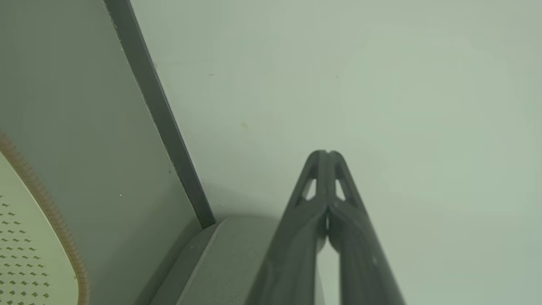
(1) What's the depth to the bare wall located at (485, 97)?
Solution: 55.1 centimetres.
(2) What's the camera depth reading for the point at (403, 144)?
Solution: 65.2 centimetres.
